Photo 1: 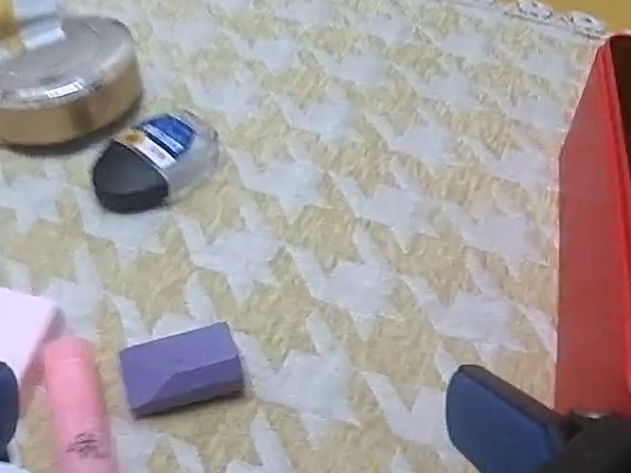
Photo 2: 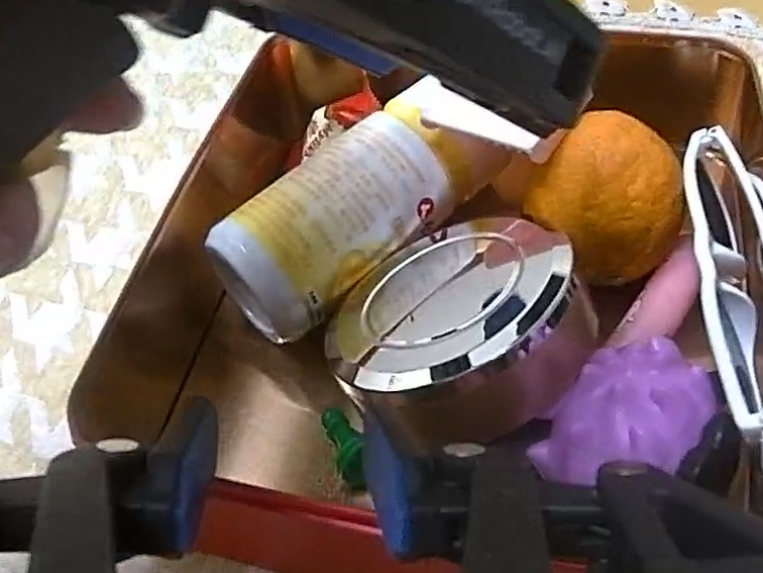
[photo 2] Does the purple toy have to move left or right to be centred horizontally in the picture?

Left

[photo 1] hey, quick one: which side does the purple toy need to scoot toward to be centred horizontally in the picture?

Right

